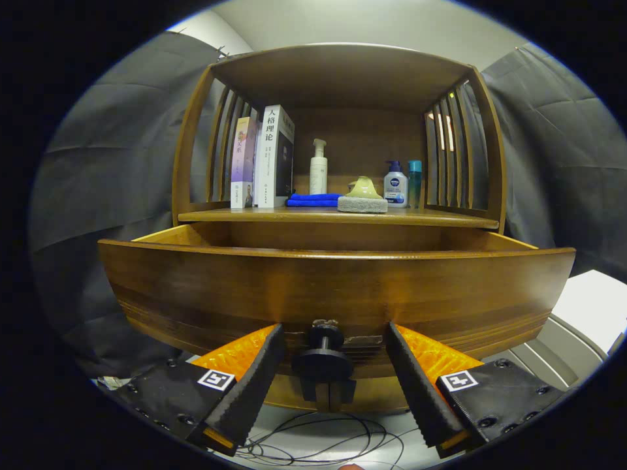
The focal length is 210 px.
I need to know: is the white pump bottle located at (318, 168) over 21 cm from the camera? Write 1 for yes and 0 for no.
1
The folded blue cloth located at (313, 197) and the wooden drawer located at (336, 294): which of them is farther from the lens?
the folded blue cloth
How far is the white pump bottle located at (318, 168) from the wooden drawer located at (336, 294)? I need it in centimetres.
44.2 cm
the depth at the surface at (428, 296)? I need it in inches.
5.1 in
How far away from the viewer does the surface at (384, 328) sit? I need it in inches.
5.5 in
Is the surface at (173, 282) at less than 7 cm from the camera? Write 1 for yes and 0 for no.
0
